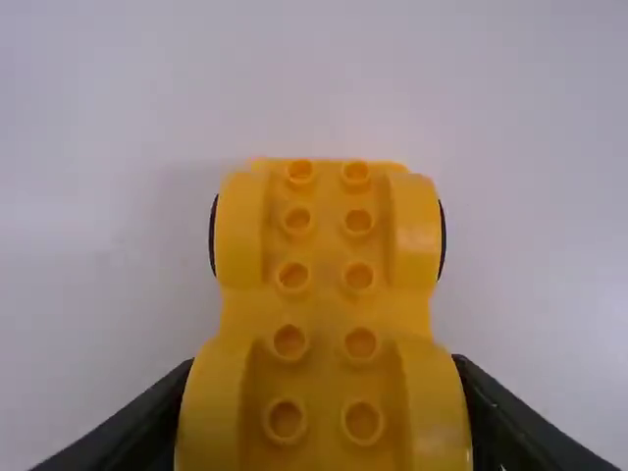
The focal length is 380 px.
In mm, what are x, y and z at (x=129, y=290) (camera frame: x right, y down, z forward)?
(-63, 17, 125)

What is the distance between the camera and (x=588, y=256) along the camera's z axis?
0.129 m

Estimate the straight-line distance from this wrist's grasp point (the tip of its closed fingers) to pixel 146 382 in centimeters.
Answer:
6.7

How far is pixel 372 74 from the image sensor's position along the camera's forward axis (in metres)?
0.126

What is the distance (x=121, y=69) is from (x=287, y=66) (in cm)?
5.4

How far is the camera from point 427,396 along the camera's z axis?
0.069 metres

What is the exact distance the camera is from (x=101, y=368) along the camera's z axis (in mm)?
125

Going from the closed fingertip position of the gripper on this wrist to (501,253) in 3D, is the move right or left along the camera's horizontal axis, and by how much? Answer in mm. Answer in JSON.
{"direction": "right", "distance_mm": 60}

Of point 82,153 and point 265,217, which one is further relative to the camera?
point 82,153

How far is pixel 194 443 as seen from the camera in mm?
66

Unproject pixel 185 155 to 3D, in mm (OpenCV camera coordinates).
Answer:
(-45, -27, 125)

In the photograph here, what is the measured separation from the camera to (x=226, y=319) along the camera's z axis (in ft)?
0.274

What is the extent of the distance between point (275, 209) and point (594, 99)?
0.117 m

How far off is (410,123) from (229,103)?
0.197 feet

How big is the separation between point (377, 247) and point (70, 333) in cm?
10.6

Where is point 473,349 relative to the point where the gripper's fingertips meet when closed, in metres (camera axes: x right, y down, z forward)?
(0.050, 0.003, 0.033)

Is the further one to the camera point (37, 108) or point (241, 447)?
point (37, 108)

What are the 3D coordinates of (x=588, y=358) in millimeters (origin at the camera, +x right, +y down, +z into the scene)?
(90, 41, 129)

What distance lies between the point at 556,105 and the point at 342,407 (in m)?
0.121

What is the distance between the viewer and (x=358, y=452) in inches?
2.84

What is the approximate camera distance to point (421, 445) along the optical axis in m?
0.065

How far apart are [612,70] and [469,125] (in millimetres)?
53

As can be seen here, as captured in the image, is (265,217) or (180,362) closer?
(265,217)

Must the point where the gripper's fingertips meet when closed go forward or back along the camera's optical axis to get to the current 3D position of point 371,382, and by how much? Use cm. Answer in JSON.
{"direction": "back", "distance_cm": 1.7}

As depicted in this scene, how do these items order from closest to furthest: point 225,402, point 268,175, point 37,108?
point 225,402 → point 268,175 → point 37,108

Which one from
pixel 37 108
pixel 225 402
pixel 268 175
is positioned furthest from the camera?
pixel 37 108

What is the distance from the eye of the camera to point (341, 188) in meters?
0.092
